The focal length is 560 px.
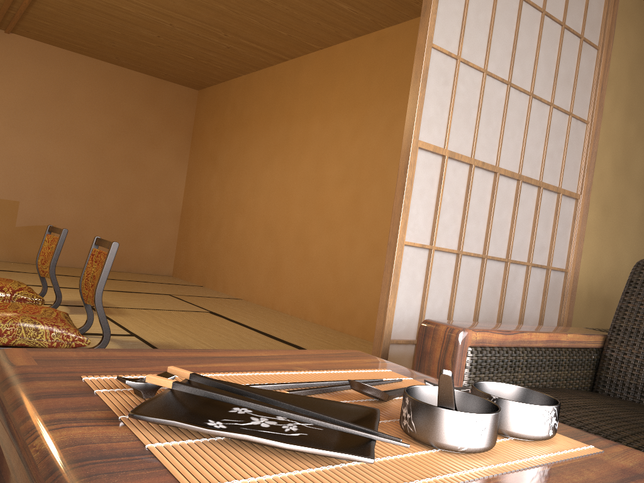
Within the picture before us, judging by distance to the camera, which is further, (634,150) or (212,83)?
(212,83)

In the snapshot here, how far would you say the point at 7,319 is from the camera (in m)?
2.43

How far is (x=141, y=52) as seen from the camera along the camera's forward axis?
6.12 m

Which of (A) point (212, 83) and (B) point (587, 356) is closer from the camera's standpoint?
(B) point (587, 356)

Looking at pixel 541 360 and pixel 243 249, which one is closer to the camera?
pixel 541 360

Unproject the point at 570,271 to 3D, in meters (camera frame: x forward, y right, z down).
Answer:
(2.20, 0.98, 0.07)

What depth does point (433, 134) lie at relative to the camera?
3.29 metres

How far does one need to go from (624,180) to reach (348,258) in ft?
7.88

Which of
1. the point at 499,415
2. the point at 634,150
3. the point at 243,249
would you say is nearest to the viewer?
the point at 499,415

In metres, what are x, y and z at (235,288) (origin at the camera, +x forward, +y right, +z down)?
(6.04, -0.94, 0.39)

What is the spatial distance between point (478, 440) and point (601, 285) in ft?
7.55

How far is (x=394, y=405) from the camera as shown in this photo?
0.58 metres

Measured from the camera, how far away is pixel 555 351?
1410 mm

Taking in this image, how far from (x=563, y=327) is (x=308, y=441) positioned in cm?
137

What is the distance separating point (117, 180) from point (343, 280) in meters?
3.73

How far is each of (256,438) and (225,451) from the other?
26mm

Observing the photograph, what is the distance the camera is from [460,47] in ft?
5.64

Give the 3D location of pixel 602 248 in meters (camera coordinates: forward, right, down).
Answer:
(2.45, 1.23, -0.02)

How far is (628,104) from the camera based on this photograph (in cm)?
246

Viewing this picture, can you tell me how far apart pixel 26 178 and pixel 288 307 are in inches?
138

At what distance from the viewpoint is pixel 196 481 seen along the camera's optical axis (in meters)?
0.34

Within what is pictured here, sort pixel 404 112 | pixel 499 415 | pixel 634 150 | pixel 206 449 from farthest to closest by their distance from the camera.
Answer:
pixel 404 112 → pixel 634 150 → pixel 499 415 → pixel 206 449

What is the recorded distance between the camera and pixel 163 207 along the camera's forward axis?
729 centimetres
